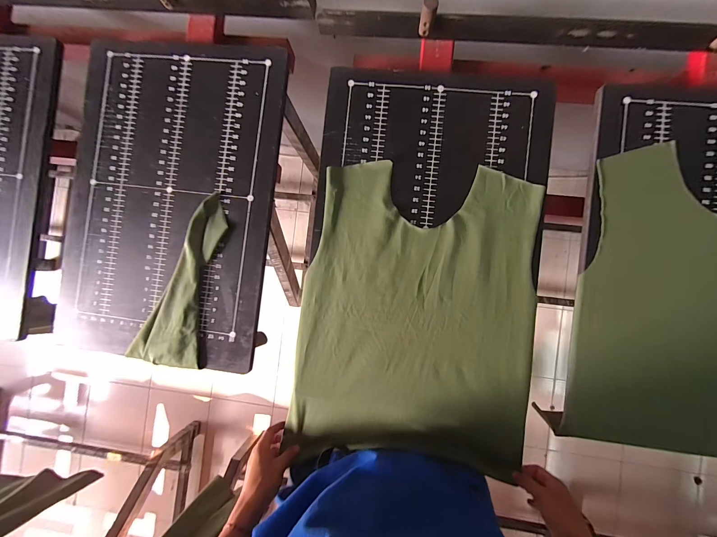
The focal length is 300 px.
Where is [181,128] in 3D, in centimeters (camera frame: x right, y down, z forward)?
(-33.4, -26.6, 57.4)

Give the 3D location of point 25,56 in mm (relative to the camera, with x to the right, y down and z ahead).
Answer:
(-652, -417, 594)

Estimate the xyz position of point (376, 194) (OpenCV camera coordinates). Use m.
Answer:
(0.031, -0.130, 0.534)

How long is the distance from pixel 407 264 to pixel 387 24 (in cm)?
42.6

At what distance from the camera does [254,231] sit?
0.55 meters

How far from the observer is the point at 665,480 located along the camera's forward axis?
1349 millimetres

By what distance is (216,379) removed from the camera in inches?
60.07

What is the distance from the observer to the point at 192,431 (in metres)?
1.47

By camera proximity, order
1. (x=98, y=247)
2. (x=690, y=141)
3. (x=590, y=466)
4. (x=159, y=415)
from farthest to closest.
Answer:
(x=159, y=415) → (x=590, y=466) → (x=98, y=247) → (x=690, y=141)

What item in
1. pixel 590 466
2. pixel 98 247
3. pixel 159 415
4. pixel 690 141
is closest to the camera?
pixel 690 141

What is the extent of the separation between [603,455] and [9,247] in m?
2.16

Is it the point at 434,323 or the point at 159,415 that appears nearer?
the point at 434,323

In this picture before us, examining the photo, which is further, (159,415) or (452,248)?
(159,415)

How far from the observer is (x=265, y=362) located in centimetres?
159.5

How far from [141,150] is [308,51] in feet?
1.58

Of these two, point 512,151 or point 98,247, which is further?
point 98,247

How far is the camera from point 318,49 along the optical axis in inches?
30.65

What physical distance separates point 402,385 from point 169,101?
0.68m

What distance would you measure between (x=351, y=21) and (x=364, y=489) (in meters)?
0.74

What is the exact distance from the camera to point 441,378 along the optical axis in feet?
1.73

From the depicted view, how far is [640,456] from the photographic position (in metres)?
1.34

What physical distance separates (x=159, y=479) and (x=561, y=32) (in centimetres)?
230.2

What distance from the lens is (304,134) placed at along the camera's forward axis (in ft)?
3.21
